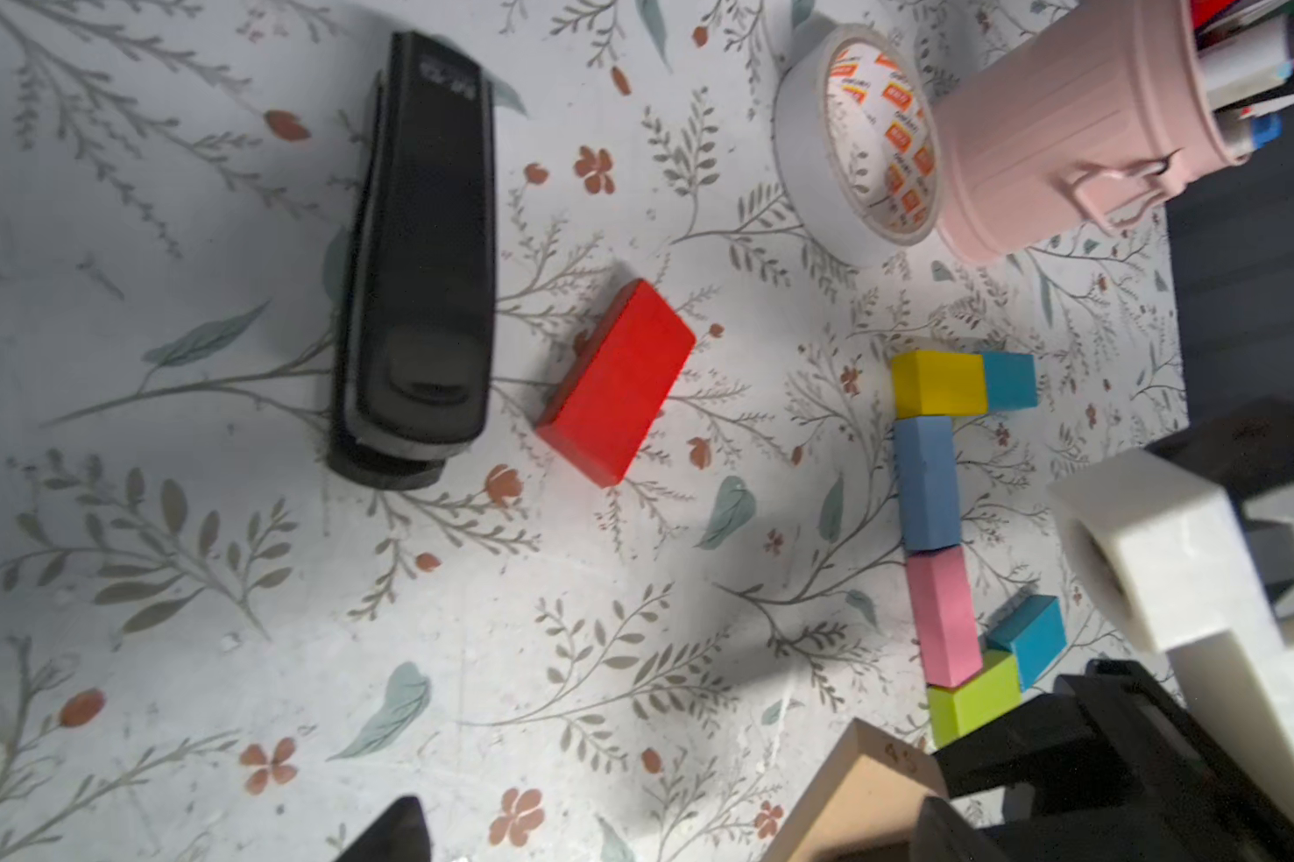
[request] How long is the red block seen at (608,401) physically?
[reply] I make the red block seen at (608,401) about 6.1 cm.
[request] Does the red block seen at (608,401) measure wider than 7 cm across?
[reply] no
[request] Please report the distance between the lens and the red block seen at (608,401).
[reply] That's 18.5 cm.
